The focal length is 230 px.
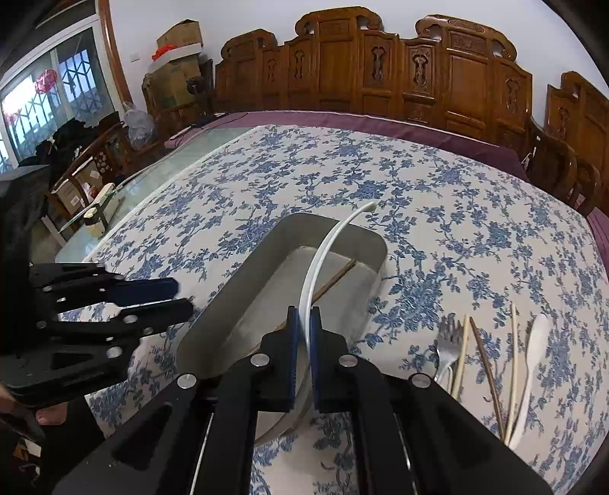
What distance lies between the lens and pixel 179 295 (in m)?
0.28

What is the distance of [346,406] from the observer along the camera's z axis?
67 mm

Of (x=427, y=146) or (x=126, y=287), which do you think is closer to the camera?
(x=126, y=287)

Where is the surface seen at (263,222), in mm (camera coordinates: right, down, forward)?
(-59, -52, 349)

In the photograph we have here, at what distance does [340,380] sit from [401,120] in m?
1.24

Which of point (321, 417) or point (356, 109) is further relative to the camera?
point (356, 109)

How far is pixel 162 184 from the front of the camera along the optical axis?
53.0 cm

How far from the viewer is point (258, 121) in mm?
1156

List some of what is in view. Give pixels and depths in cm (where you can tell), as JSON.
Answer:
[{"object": "glass side table", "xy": [126, 198]}, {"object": "white ladle-like spoon", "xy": [324, 251]}, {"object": "fork", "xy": [445, 343], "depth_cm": 19.0}, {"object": "grey metal tray", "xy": [244, 274], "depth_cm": 22.9}, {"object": "brown chopstick", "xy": [335, 280], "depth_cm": 25.8}]

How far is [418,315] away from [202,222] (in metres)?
0.35

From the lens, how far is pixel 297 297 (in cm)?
25.2

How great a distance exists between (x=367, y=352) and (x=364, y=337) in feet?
0.05

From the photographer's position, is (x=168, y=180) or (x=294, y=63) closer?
(x=168, y=180)

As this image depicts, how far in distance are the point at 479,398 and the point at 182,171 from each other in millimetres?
737

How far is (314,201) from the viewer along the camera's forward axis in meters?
0.36

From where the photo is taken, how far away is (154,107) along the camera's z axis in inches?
50.36

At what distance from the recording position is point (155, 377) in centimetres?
20.1

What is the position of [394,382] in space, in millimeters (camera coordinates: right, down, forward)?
(33, 45, 71)
